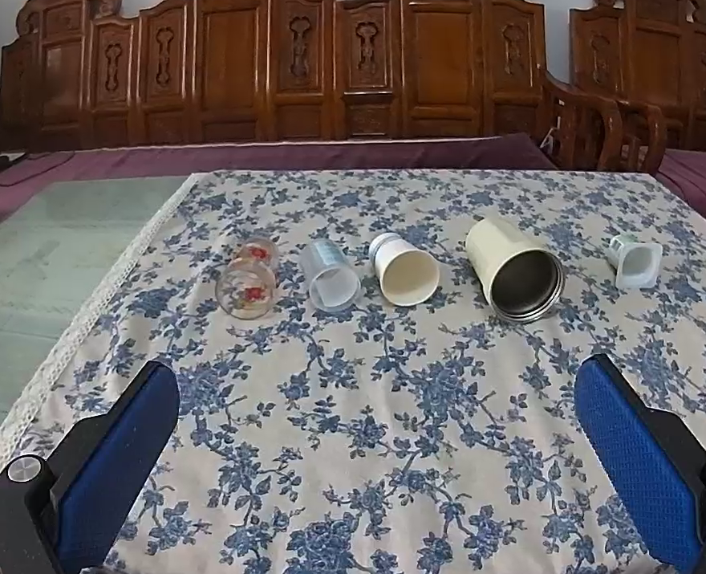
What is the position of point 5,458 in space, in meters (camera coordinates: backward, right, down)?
(-0.360, -0.326, 0.173)

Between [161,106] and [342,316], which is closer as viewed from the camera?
[342,316]

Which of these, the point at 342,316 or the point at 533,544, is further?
the point at 342,316

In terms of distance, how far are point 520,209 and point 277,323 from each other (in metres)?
0.471

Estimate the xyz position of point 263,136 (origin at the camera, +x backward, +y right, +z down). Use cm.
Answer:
(-155.4, -29.9, -48.8)

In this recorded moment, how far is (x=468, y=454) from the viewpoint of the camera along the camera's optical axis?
1.279 feet

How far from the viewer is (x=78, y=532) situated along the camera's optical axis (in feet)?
0.227

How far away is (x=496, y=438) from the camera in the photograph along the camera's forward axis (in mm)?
402

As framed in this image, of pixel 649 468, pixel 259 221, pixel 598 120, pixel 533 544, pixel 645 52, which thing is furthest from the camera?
pixel 645 52

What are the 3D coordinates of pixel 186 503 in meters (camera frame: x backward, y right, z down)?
(-0.351, -0.132, 0.175)

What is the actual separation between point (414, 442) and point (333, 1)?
1.459 meters

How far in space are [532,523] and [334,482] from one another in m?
0.156

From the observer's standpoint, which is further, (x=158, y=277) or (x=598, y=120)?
(x=598, y=120)

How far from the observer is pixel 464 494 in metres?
0.355

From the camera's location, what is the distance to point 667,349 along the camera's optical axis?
47.0 centimetres

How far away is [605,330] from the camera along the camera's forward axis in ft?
1.681

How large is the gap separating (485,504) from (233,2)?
1624 mm

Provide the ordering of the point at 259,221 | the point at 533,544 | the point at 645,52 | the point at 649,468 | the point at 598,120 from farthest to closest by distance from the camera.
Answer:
the point at 645,52, the point at 598,120, the point at 259,221, the point at 533,544, the point at 649,468

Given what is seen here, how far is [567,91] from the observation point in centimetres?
120.4

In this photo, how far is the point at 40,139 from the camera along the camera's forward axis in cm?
160.5

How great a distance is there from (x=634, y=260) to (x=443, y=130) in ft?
3.494

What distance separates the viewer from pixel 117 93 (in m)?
1.546

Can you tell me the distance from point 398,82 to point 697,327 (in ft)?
4.097
